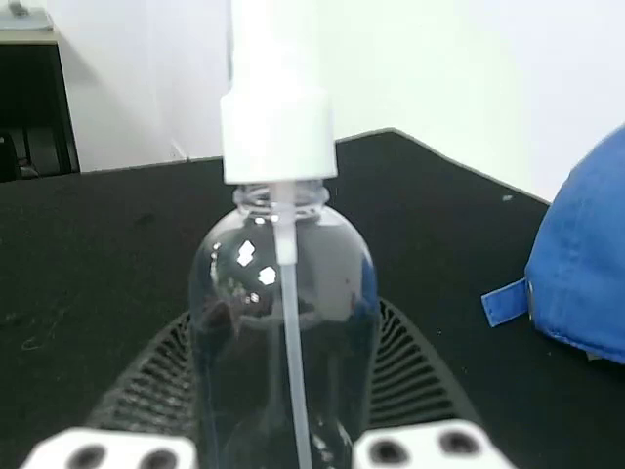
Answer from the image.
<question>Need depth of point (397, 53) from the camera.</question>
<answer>about 52.9 centimetres</answer>
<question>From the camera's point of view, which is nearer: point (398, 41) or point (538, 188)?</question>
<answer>point (538, 188)</answer>
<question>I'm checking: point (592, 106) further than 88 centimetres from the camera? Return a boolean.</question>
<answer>false</answer>
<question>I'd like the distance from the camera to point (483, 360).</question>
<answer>about 20.4 centimetres</answer>
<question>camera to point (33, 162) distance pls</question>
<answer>about 157.4 centimetres</answer>
